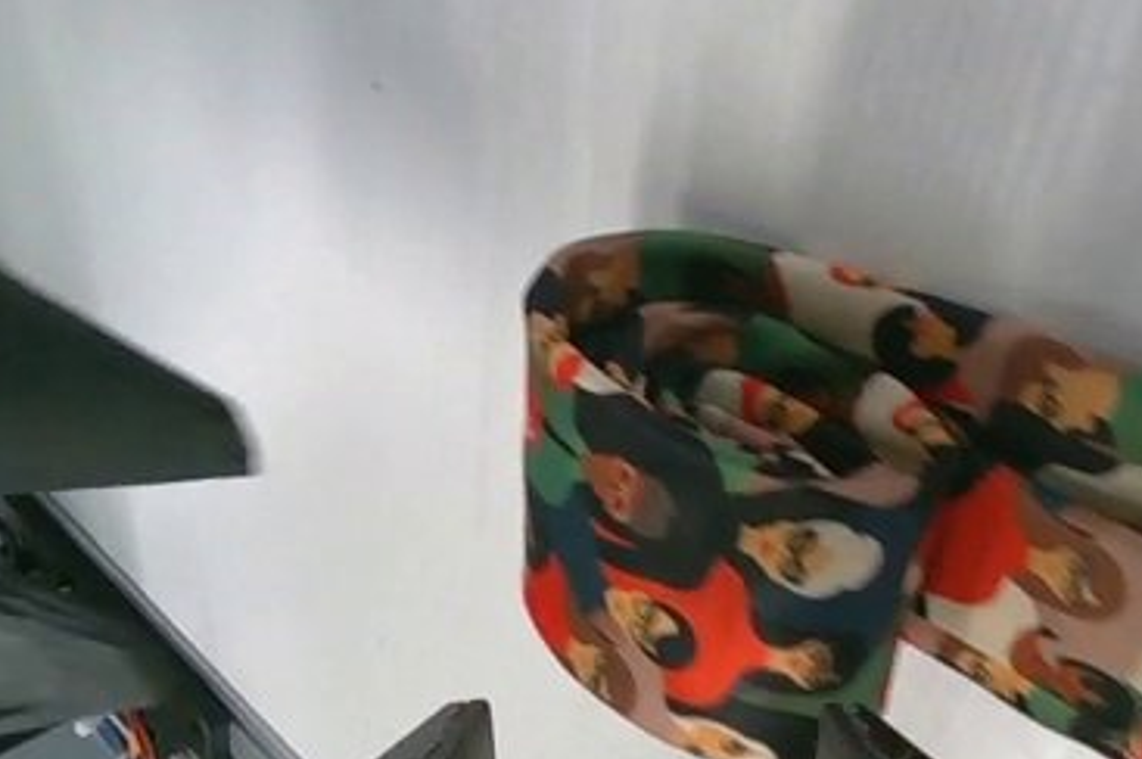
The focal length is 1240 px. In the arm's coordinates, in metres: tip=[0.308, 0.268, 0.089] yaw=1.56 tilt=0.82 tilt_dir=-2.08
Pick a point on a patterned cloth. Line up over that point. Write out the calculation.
Patterned cloth: at (807, 465)
Going straight down, the gripper lands at: (815, 582)
Offset right in the image ≈ -0.007 m
Offset up in the image ≈ 0.013 m
Image right, in the arm's axes = (cos(yaw), sin(yaw)) = (cos(1.56), sin(1.56)) = (0.011, 1.000)
Image up, in the arm's axes = (-sin(yaw), cos(yaw)) = (-1.000, 0.011)
Move = offset right × image right + offset up × image up = -0.007 × (0.011, 1.000) + 0.013 × (-1.000, 0.011) = (-0.013, -0.007) m
Goal = tip + move = (0.308, 0.268) + (-0.013, -0.007) = (0.295, 0.261) m
Length of the move = √((-0.013)² + (-0.007)²) = 0.015 m
Lined up already (within 0.02 m)? 0.015 < 0.02, so yes
